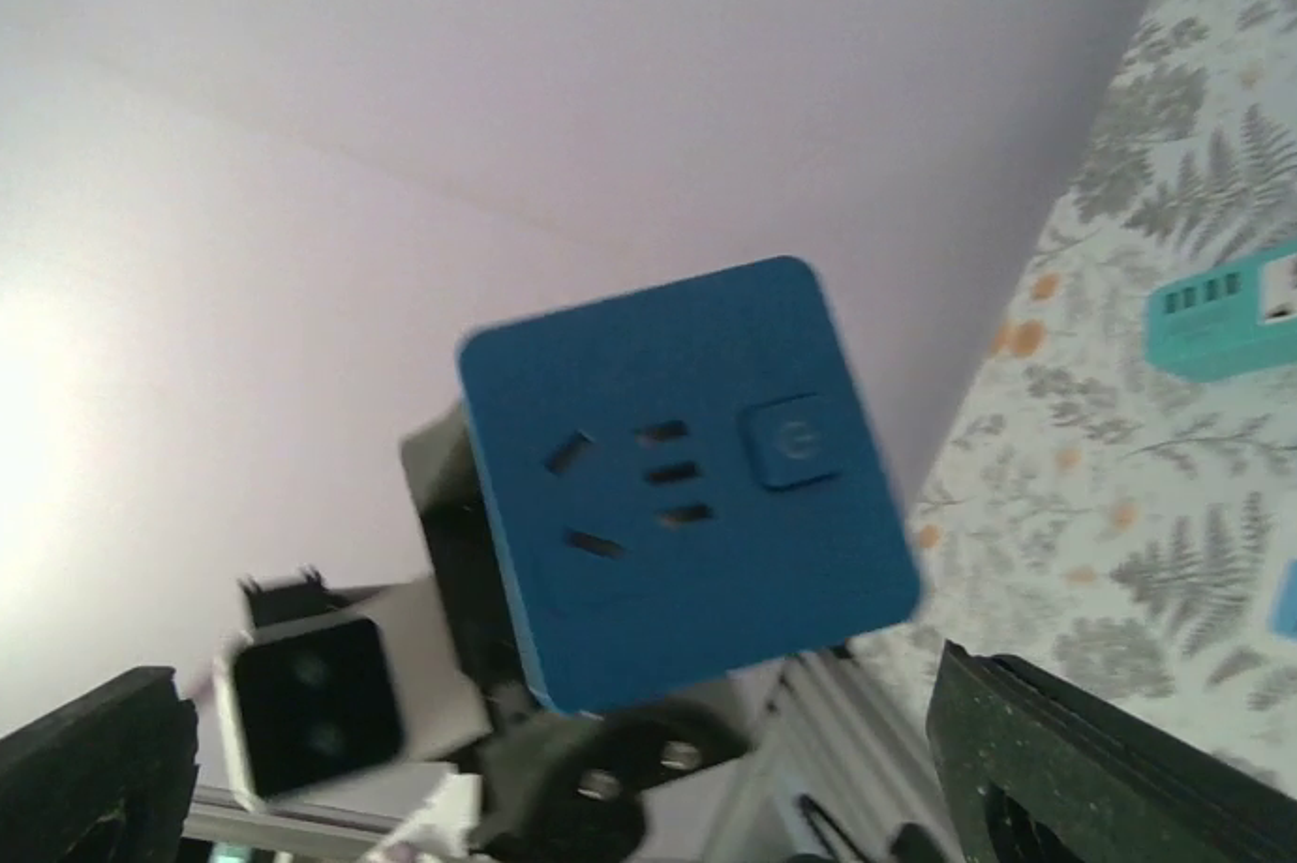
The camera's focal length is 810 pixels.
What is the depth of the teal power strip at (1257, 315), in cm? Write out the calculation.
True span ~ 5.5 cm
Endpoints: (1241, 260), (1272, 364)
Apparent span = sqrt((1272 - 1241)**2 + (364 - 260)**2) = 109 px
Depth = focal length * true span / apparent span = 810 * 5.5 / 109 = 40.9 cm
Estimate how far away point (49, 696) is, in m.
0.674
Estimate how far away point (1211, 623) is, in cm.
40.5
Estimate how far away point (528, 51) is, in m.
0.570
